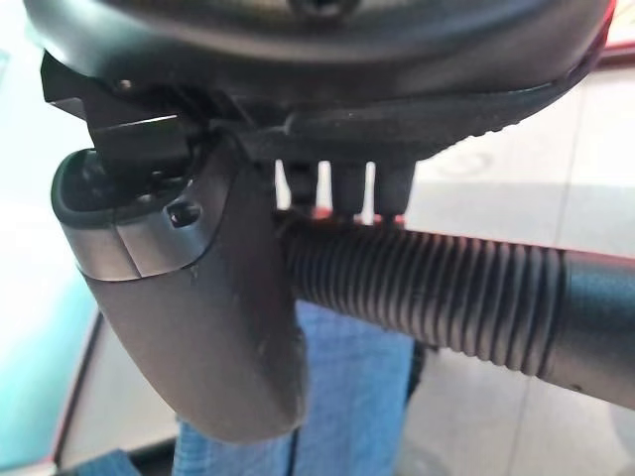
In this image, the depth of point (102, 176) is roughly 6.5 centimetres.
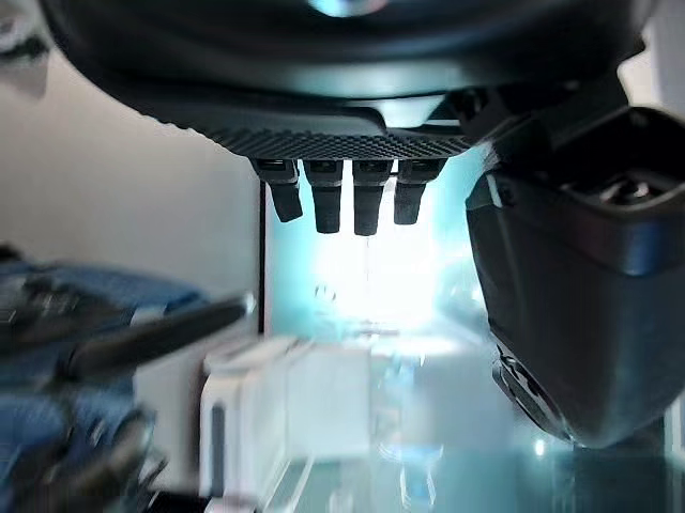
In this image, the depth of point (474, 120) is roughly 5.1 centimetres.
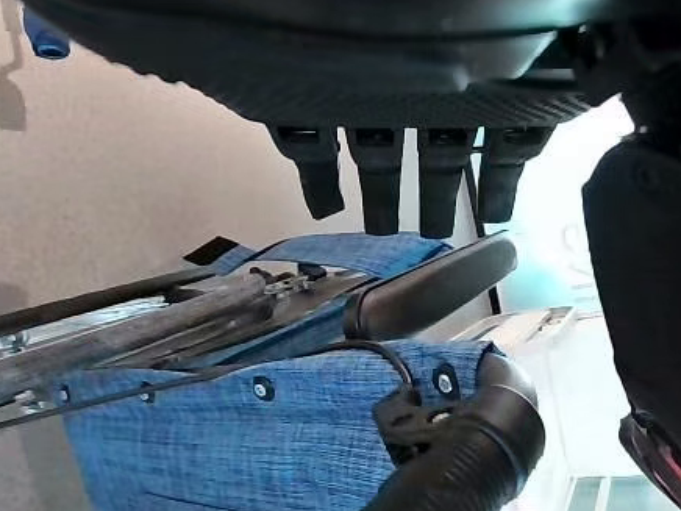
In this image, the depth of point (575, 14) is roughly 4.6 centimetres.
